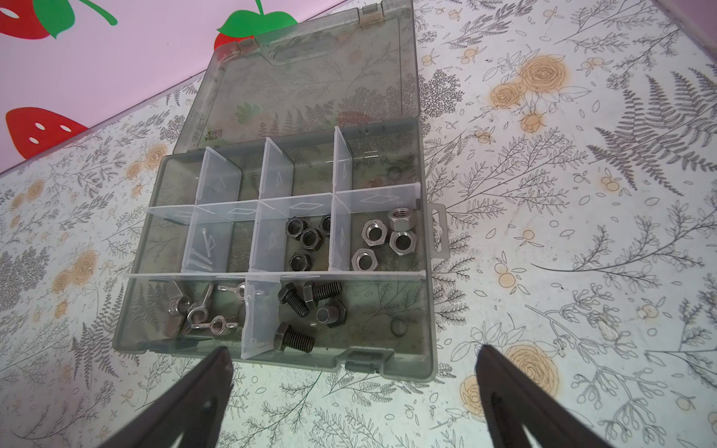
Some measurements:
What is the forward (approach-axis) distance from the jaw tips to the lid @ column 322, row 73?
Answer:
32.2 centimeters
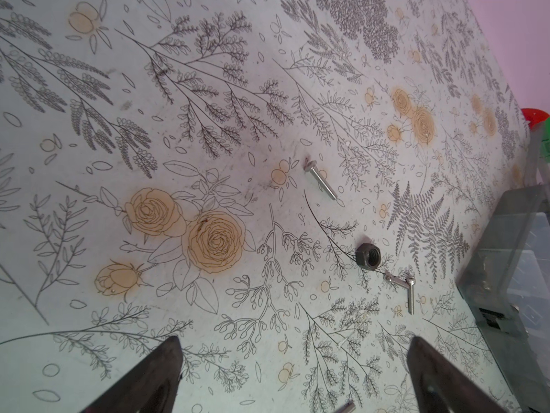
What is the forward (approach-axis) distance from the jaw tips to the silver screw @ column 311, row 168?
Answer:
12.1 centimeters
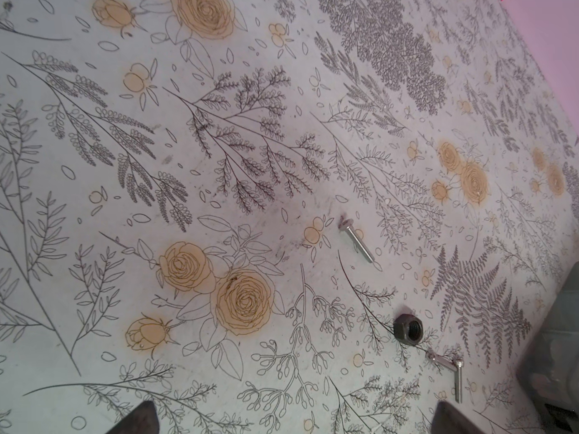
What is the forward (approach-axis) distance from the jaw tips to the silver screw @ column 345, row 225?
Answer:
13.3 centimeters
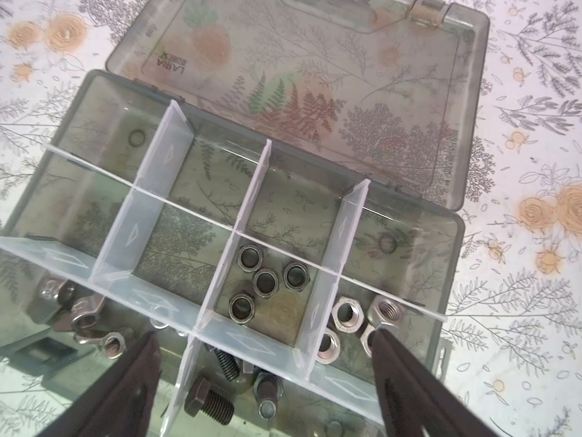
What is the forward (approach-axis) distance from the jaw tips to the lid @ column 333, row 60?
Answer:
22.7 centimeters
